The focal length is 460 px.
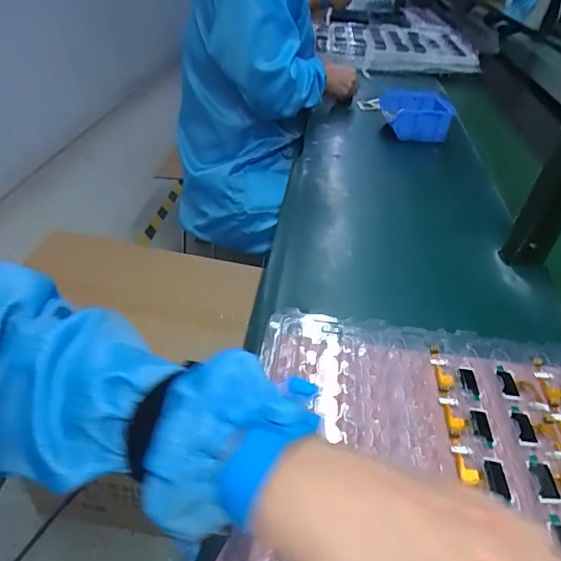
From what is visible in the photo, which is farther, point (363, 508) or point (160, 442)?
point (160, 442)

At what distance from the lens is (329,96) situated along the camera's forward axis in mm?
1107

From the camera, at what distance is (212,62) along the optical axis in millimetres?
1047

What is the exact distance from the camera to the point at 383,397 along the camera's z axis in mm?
390

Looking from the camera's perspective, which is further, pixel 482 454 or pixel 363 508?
pixel 482 454

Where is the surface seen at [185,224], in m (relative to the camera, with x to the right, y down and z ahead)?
(-0.272, -0.160, 1.316)

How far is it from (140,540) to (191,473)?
0.952 m

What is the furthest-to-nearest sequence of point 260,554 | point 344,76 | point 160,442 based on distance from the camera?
1. point 344,76
2. point 260,554
3. point 160,442

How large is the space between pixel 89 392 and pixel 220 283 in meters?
0.730

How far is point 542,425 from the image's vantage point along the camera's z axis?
0.378 metres

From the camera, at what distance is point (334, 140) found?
1.001 metres

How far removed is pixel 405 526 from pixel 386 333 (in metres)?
0.264

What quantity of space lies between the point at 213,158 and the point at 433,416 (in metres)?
0.986

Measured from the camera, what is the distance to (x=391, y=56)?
57.81 inches

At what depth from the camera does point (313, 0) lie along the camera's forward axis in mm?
2074

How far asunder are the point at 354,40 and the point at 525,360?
55.11 inches

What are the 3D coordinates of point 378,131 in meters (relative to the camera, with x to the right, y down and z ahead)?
(0.235, -0.356, 1.101)

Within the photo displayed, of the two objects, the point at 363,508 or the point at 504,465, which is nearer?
the point at 363,508

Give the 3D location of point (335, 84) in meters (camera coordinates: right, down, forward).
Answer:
(0.131, -0.465, 1.092)

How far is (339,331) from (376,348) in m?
0.038

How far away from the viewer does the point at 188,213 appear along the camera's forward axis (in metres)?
1.308

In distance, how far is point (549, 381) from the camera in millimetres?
417

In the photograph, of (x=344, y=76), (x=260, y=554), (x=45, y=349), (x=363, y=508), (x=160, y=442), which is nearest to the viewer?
(x=363, y=508)
